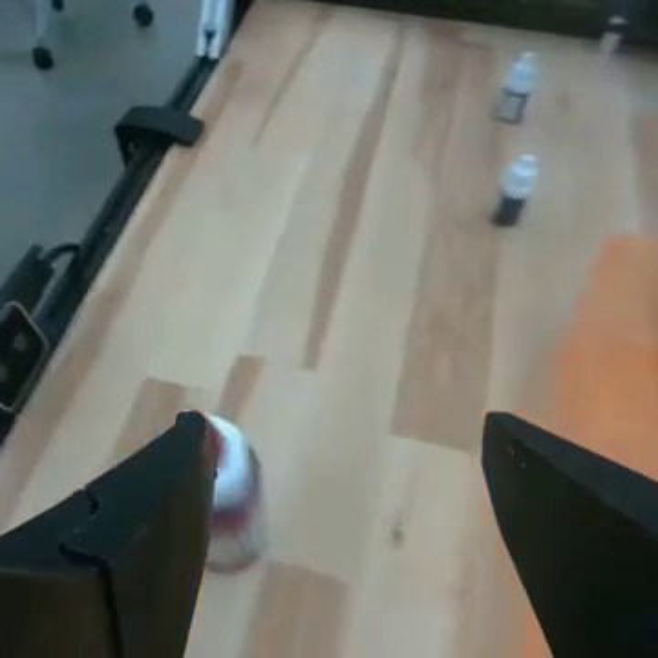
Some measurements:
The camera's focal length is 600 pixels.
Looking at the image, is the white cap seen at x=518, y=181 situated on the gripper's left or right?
Right.
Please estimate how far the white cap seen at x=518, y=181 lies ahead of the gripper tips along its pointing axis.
26.5 centimetres.
